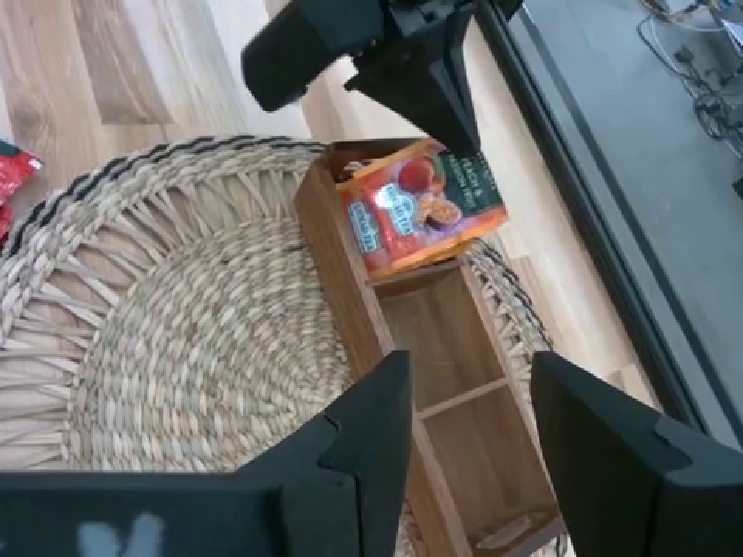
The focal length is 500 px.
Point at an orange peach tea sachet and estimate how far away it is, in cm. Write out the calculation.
Pixel: (420, 198)
Endpoints: (353, 230), (492, 177)
Size in the image = sqrt((492 - 353)^2 + (230 - 177)^2) = 149 px
Actual size ≈ 9.1 cm
Depth = focal length * actual size / size in the image = 500 * 9.1 / 149 = 30.5 cm
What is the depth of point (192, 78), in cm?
34.3
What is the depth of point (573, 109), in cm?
207.8
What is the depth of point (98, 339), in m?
0.255
